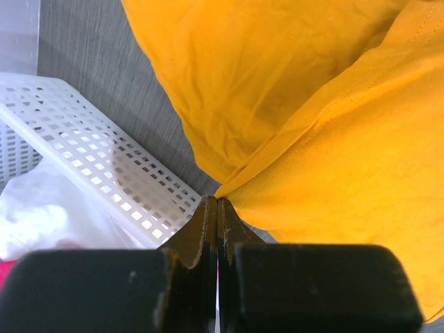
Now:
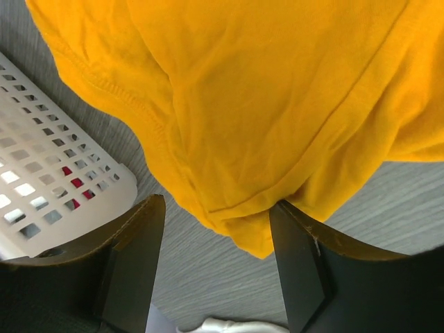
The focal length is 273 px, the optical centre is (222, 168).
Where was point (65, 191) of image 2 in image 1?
hidden
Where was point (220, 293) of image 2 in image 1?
hidden
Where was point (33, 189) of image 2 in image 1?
hidden
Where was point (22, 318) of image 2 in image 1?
on the gripper
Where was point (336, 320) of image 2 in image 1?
on the gripper
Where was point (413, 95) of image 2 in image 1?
out of view
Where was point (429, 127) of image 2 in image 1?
out of view
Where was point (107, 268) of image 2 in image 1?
on the gripper
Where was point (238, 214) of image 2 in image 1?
hidden
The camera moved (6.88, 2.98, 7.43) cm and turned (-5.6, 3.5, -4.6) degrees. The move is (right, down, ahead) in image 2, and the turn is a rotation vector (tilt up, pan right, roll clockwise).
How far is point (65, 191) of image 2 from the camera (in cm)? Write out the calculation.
In image 1: hidden, so can't triangulate
Depth ≈ 16.4 cm
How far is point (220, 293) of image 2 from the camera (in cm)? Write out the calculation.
In image 1: hidden, so can't triangulate
Depth ≈ 26.1 cm
